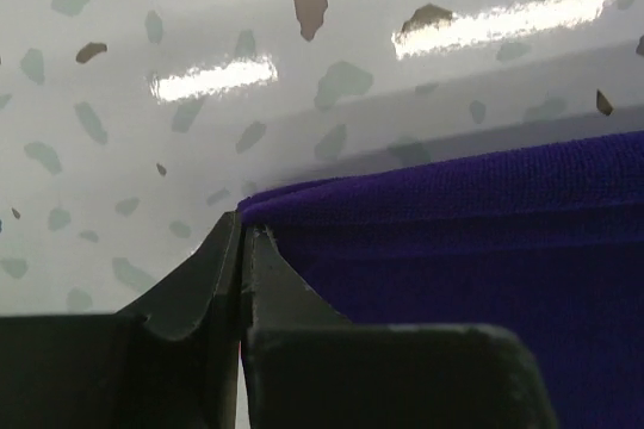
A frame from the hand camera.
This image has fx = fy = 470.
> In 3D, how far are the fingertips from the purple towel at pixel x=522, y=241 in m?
Roughly 0.099 m.
